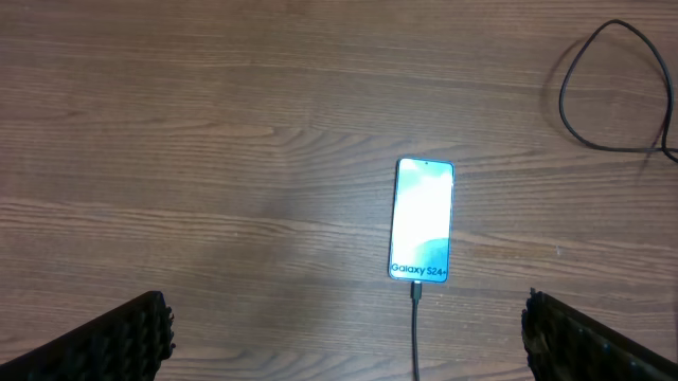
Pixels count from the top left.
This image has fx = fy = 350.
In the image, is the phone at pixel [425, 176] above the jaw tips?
yes
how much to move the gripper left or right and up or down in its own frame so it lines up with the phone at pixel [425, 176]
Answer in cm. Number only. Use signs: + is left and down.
[-11.2, 11.0]
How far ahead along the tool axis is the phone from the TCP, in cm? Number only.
34.6
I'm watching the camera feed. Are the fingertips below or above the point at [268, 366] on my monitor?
above
